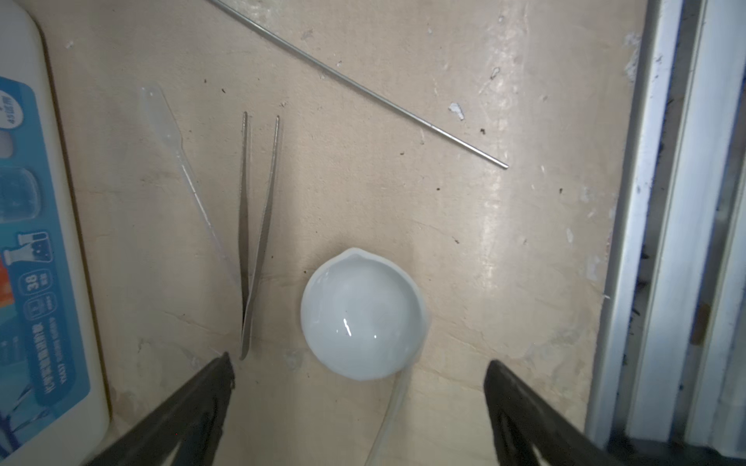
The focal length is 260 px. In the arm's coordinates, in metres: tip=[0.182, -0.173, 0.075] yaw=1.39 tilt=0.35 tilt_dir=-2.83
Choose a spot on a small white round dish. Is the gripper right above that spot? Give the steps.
Small white round dish: pixel (363, 314)
Where the gripper would land: (372, 305)
Gap right in the picture ≈ -0.005 m
Gap up in the picture ≈ -0.006 m
Picture right, in the arm's axes = (cos(yaw), sin(yaw)) = (cos(1.39), sin(1.39)) = (0.180, 0.984)
Picture up, in the arm's axes = (-sin(yaw), cos(yaw)) = (-0.984, 0.180)
Move = gap right · picture right + gap up · picture up = -0.005 · (0.180, 0.984) + (-0.006) · (-0.984, 0.180) = (0.005, -0.006) m
Goal = tip + move = (0.182, -0.173) + (0.005, -0.006) = (0.187, -0.179) m
Distance to move = √(0.005² + (-0.006)²) = 0.008 m
Lined up (within 0.02 m)? 0.008 < 0.02, so yes
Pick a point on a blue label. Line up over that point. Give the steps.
Blue label: pixel (53, 360)
Where the gripper would land: (372, 305)
Gap right in the picture ≈ -0.188 m
Gap up in the picture ≈ -0.035 m
Picture right, in the arm's axes = (cos(yaw), sin(yaw)) = (cos(1.39), sin(1.39)) = (0.180, 0.984)
Picture up, in the arm's axes = (-sin(yaw), cos(yaw)) = (-0.984, 0.180)
Move = gap right · picture right + gap up · picture up = -0.188 · (0.180, 0.984) + (-0.035) · (-0.984, 0.180) = (0.001, -0.191) m
Goal = tip + move = (0.182, -0.173) + (0.001, -0.191) = (0.183, -0.364) m
Distance to move = √(0.001² + (-0.191)²) = 0.191 m
Lined up to begin with (within 0.02 m)? 0.191 ≥ 0.02, so no
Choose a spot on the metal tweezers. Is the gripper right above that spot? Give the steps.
Metal tweezers: pixel (250, 290)
Where the gripper would land: (372, 305)
Gap right in the picture ≈ -0.077 m
Gap up in the picture ≈ 0.001 m
Picture right, in the arm's axes = (cos(yaw), sin(yaw)) = (cos(1.39), sin(1.39)) = (0.180, 0.984)
Picture up, in the arm's axes = (-sin(yaw), cos(yaw)) = (-0.984, 0.180)
Move = gap right · picture right + gap up · picture up = -0.077 · (0.180, 0.984) + 0.001 · (-0.984, 0.180) = (-0.015, -0.076) m
Goal = tip + move = (0.182, -0.173) + (-0.015, -0.076) = (0.167, -0.249) m
Distance to move = √((-0.015)² + (-0.076)²) = 0.077 m
Lined up (within 0.02 m)? 0.077 ≥ 0.02, so no
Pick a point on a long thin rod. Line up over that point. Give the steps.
Long thin rod: pixel (242, 20)
Where the gripper would land: (372, 305)
Gap right in the picture ≈ -0.073 m
Gap up in the picture ≈ 0.145 m
Picture right, in the arm's axes = (cos(yaw), sin(yaw)) = (cos(1.39), sin(1.39)) = (0.180, 0.984)
Picture up, in the arm's axes = (-sin(yaw), cos(yaw)) = (-0.984, 0.180)
Move = gap right · picture right + gap up · picture up = -0.073 · (0.180, 0.984) + 0.145 · (-0.984, 0.180) = (-0.156, -0.046) m
Goal = tip + move = (0.182, -0.173) + (-0.156, -0.046) = (0.026, -0.219) m
Distance to move = √((-0.156)² + (-0.046)²) = 0.163 m
Lined up to begin with (within 0.02 m)? 0.163 ≥ 0.02, so no
